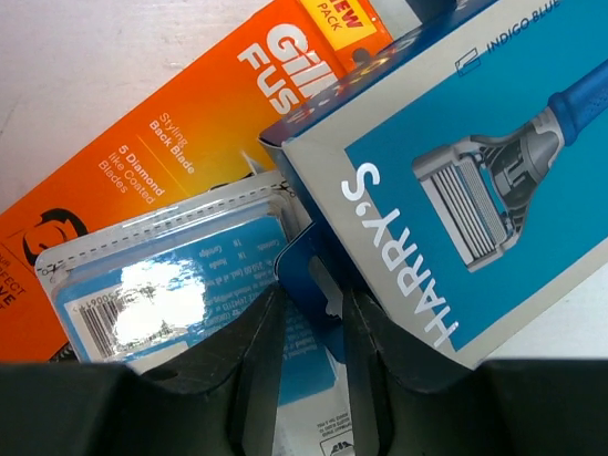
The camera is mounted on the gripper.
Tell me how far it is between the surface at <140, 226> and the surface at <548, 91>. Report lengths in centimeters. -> 14.1 cm
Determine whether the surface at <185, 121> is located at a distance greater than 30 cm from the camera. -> No
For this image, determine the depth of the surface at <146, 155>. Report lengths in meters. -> 0.160 m
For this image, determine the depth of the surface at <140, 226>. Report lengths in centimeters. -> 15.4 cm
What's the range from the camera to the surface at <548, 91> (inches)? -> 5.2 in
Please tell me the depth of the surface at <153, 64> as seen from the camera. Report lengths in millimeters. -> 180 mm
